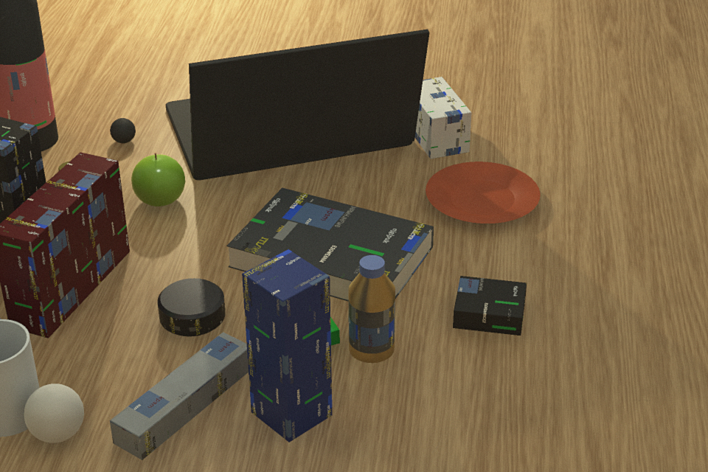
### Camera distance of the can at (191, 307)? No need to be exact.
1.6 m

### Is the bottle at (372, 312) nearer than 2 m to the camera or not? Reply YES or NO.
YES

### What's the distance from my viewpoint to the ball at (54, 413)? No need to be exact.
1.4 m

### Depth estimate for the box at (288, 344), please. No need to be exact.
1.4 m

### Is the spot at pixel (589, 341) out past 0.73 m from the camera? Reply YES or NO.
YES

